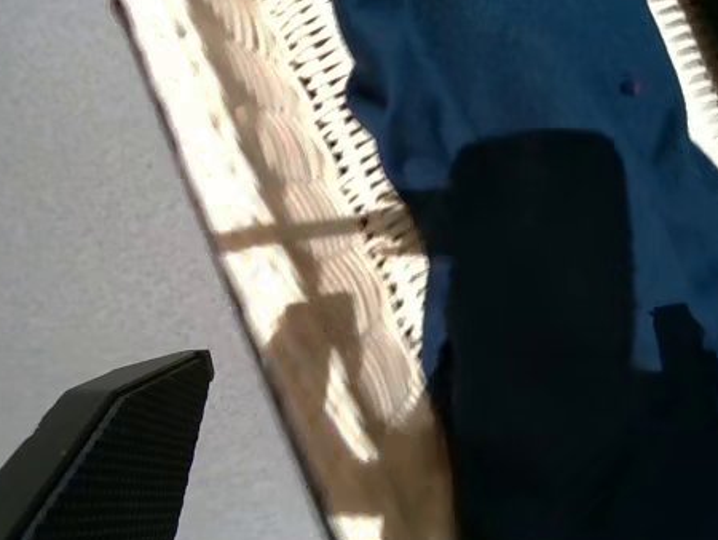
the navy cloth at (x=540, y=245) vs the point at (x=93, y=93) nearer camera:
the navy cloth at (x=540, y=245)
the point at (x=662, y=98) vs the point at (x=160, y=259) nearer camera:
the point at (x=662, y=98)
camera depth of the point at (x=477, y=189):
19 cm
camera-to-point at (x=238, y=242) distance:
17 cm
depth to the point at (x=243, y=238):
17 cm
the point at (x=465, y=417) z distance from camera:
19 cm
